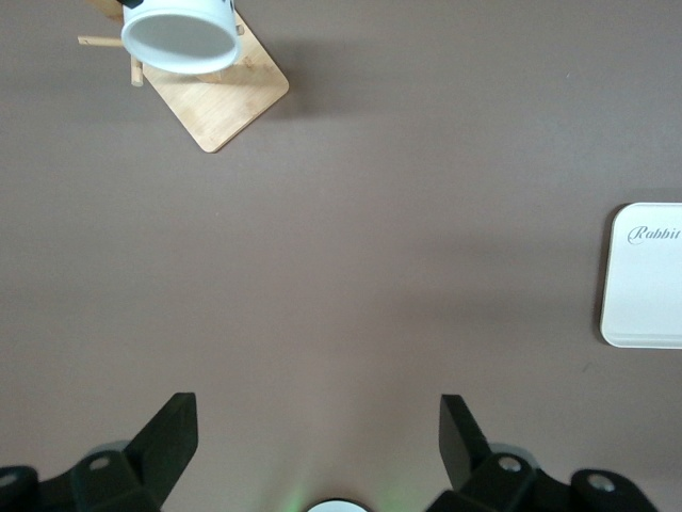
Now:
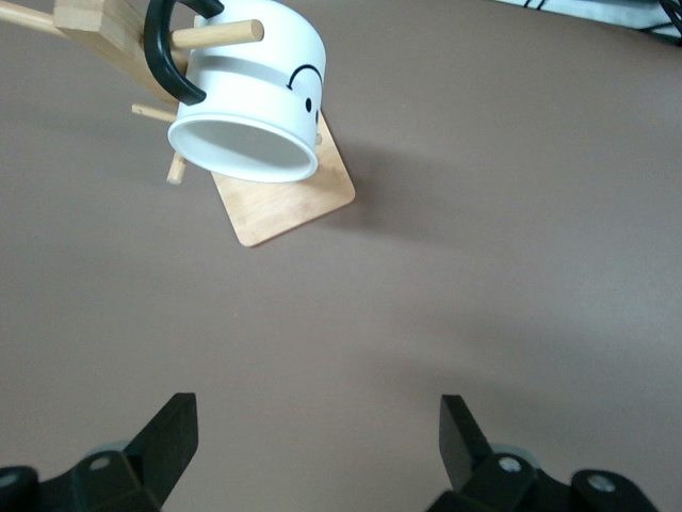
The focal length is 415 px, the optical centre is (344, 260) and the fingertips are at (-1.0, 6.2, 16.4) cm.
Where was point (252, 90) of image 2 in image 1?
out of view
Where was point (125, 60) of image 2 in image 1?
out of view
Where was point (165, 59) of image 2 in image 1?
out of view
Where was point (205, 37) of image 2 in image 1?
out of view
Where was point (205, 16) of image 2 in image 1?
out of view
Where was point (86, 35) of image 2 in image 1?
out of view
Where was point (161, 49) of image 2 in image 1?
out of view
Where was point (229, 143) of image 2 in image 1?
[170, 45]
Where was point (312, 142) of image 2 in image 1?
[232, 27]
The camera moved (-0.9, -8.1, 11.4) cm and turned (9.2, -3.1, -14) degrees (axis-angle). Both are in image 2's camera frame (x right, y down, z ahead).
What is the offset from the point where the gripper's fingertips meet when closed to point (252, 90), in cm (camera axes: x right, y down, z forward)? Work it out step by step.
Same point in image 1: out of view, so can't triangulate
Depth: about 22.5 cm
Right of the camera = (x - centre x) * depth / focal length = (252 - 344) * 22.5 / 415 = -5.0 cm
Down from the camera = (y - centre y) * depth / focal length = (90 - 260) * 22.5 / 415 = -9.2 cm
From the fingertips = (right, down, depth) - fingertips = (-5.0, -9.2, 22.5) - (-1.0, 6.2, 16.4) = (-4.0, -15.4, 6.1) cm
Between the fingers? no
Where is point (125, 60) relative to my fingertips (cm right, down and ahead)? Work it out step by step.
Same point in image 1: out of view, so can't triangulate
Depth: about 22.3 cm
Right of the camera: about -11.9 cm
Down from the camera: about -10.9 cm
From the fingertips = (right, down, depth) - fingertips = (-11.9, -10.9, 22.3) - (-1.0, 6.2, 16.4) = (-10.9, -17.1, 5.9) cm
Between the fingers? no
